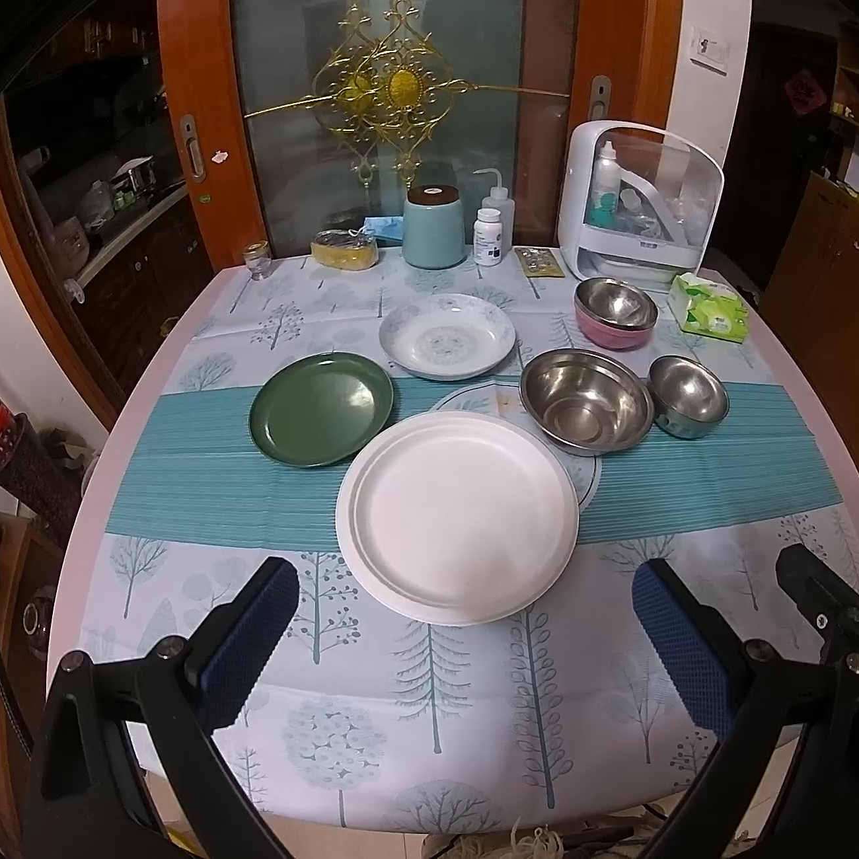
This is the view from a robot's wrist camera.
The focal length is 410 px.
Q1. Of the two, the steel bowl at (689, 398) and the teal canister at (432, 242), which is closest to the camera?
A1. the steel bowl

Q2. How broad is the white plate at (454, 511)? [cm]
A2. around 22.7cm

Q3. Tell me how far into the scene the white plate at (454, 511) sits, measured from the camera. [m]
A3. around 0.390m

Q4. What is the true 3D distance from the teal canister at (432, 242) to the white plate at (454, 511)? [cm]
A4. around 47.4cm

